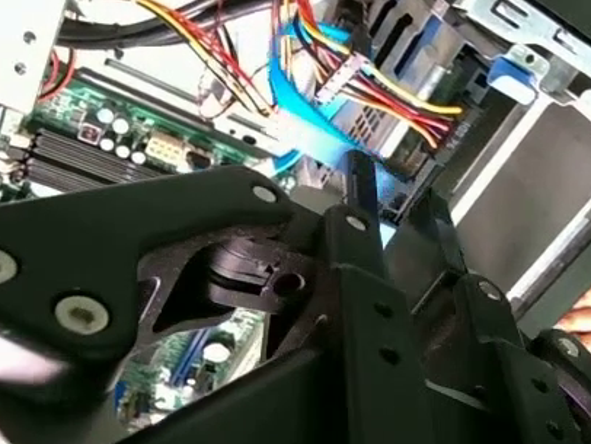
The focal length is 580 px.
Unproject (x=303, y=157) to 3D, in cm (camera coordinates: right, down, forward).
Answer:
(0.5, -3.4, 30.5)

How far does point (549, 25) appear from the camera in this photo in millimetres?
175

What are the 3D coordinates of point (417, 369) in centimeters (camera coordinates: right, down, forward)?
(1.8, 2.2, 8.3)

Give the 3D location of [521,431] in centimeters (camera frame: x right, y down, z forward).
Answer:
(3.3, 3.0, 7.9)

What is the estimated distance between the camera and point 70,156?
1.129 feet

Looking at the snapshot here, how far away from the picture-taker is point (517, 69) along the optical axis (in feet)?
0.638

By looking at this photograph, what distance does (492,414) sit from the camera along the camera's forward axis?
89mm

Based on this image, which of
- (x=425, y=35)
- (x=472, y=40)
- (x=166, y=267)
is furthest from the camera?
(x=425, y=35)

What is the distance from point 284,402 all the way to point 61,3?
13.9 cm

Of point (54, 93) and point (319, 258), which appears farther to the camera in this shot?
point (54, 93)

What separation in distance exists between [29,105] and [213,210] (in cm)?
10.8

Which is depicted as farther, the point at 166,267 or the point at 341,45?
the point at 341,45

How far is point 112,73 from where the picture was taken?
335 millimetres

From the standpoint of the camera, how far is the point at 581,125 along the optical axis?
0.259 meters

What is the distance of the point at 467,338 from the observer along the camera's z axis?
109 mm

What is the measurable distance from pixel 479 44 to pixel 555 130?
10.4 centimetres

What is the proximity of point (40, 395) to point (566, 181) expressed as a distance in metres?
0.248

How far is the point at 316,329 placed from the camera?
0.326 feet

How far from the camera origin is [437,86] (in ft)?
0.673

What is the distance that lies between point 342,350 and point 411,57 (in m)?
0.180

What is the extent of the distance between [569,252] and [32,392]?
0.211 meters

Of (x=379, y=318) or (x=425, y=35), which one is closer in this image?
(x=379, y=318)

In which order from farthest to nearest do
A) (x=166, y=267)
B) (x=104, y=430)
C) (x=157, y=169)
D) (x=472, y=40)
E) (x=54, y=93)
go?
(x=157, y=169), (x=54, y=93), (x=472, y=40), (x=166, y=267), (x=104, y=430)
